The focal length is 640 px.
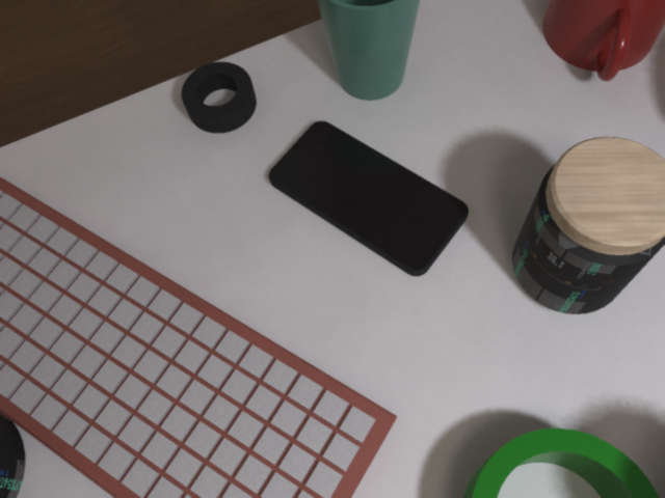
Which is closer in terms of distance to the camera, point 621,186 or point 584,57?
point 621,186

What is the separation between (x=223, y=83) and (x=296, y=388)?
26.2 centimetres

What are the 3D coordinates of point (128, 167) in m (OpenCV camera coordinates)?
(-0.160, -0.064, 0.500)

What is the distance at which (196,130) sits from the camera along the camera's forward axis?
0.51 m

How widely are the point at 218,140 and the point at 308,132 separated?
72mm

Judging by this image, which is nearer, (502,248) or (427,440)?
(427,440)

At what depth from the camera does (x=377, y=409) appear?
393mm

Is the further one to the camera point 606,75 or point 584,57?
point 584,57

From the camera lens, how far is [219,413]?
39.6 cm

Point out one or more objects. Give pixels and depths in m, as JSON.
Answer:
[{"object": "keyboard", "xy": [161, 377], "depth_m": 0.411}, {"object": "jar", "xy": [592, 225], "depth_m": 0.336}, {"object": "phone", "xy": [369, 197], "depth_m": 0.464}, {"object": "mug", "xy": [594, 29], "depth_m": 0.473}]

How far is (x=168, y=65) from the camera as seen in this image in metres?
1.36

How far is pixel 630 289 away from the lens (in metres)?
0.43

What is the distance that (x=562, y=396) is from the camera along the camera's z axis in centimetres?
40.2

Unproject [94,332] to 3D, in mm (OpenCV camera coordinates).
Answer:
(-160, 56, 427)

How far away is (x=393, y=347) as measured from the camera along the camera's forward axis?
1.389ft

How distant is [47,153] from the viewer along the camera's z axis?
511 mm

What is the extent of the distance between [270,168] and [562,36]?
0.25 m

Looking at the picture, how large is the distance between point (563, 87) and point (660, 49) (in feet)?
0.29
